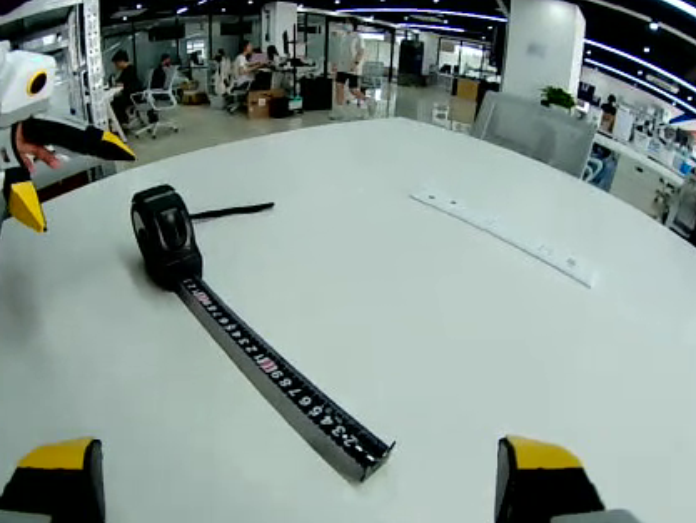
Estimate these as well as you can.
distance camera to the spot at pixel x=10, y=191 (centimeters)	17
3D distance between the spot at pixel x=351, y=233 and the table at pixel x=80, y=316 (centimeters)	31
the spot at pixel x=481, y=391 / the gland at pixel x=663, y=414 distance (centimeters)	No gland in this image
